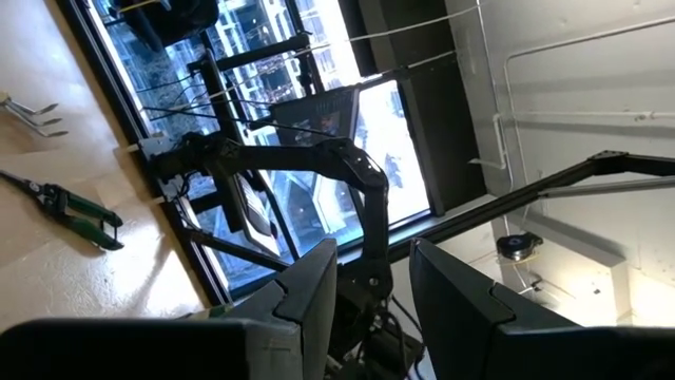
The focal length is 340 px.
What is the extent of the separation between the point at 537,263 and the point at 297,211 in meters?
2.407

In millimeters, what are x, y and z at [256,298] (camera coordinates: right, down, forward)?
(-16, 20, 66)

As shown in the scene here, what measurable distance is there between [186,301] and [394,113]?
10.248 ft

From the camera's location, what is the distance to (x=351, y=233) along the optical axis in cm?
373.3

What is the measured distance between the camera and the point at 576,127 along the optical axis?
2.369 metres

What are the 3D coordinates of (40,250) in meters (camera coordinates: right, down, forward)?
(-0.297, 0.057, 0.335)

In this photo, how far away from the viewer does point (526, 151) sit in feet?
9.509

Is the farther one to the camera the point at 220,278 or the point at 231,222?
the point at 231,222

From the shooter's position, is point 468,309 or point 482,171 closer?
point 468,309

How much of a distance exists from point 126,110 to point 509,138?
3101 mm

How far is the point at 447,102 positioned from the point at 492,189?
3.325 feet

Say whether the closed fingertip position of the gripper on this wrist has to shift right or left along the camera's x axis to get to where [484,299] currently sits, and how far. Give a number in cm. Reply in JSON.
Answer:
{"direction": "right", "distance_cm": 1.8}

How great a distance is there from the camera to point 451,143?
11.444 feet

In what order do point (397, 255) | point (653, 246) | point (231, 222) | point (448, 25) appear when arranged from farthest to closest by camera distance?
point (448, 25) > point (653, 246) > point (231, 222) > point (397, 255)

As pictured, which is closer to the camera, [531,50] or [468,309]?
[468,309]

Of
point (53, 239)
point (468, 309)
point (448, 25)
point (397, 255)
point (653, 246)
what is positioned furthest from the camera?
point (448, 25)

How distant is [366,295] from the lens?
41.5cm

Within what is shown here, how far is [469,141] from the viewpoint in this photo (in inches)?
138.01

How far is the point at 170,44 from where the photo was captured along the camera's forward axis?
8.777ft

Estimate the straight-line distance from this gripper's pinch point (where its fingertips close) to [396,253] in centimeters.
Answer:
70.1

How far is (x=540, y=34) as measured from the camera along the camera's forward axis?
2400 mm

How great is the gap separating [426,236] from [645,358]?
79.1 centimetres

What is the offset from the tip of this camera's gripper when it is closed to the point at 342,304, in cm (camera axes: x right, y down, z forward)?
(-0.8, 11.5, 30.4)

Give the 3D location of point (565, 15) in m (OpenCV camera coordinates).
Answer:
(1.458, -1.152, 2.185)

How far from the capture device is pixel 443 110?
3413mm

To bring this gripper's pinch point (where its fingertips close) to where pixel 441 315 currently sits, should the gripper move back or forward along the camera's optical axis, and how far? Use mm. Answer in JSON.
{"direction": "back", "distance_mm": 30}

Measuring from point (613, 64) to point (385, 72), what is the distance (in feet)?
5.905
